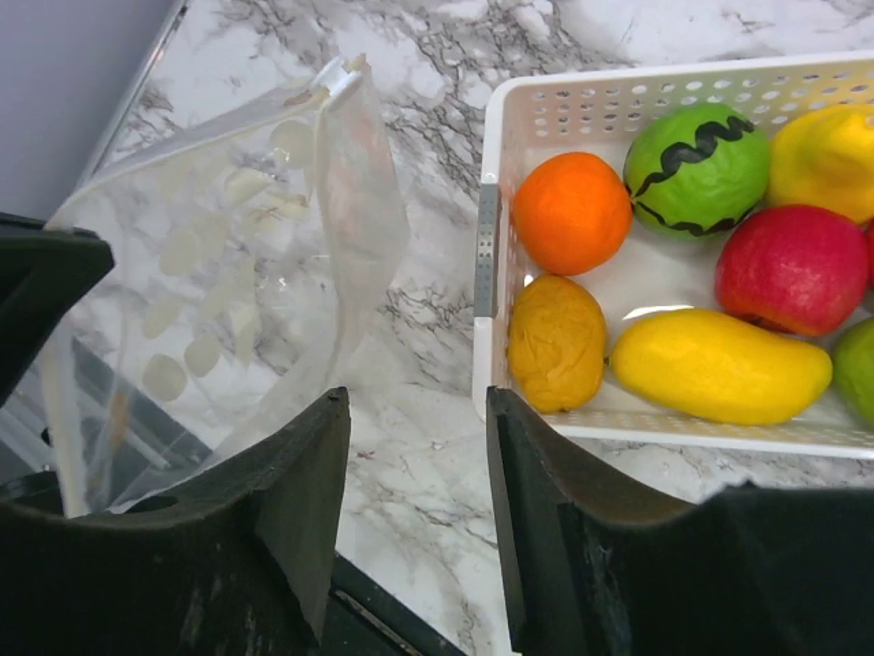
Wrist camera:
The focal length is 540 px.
If the gripper shifted slightly left, as seen from its camera, would its distance to the orange fruit at pixel [571, 205] become smaller or larger?
Larger
Seen from the wrist camera, should the robot steer its gripper left or right to retreat from the green striped fruit at pixel [697, 167]?
Left
If the green striped fruit at pixel [697, 167] were moved to the opposite side of the gripper, would it then be to the right of the gripper from the camera's view?
No
